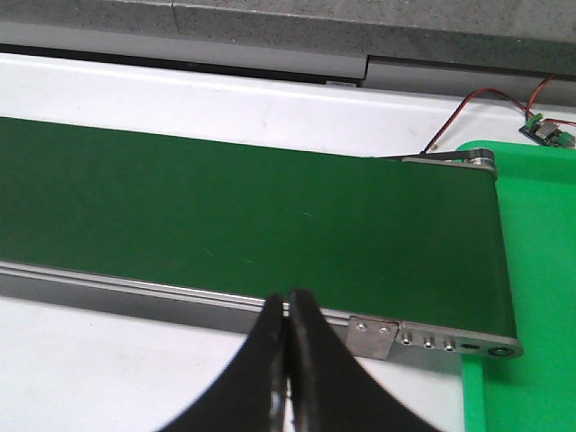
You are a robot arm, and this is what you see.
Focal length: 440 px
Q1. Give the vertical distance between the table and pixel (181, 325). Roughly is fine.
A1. ~0 mm

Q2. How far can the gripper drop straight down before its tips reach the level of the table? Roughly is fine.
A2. ~243 mm

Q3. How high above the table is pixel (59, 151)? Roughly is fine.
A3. ~70 mm

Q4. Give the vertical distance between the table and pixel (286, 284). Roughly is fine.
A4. ~67 mm

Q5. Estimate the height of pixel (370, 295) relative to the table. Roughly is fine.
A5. ~68 mm

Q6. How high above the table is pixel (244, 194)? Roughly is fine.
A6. ~69 mm

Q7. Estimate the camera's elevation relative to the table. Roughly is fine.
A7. ~355 mm

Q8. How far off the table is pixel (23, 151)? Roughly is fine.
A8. ~71 mm

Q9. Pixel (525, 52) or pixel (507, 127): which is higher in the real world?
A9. Pixel (525, 52)

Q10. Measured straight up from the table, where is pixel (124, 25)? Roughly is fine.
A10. ~63 mm

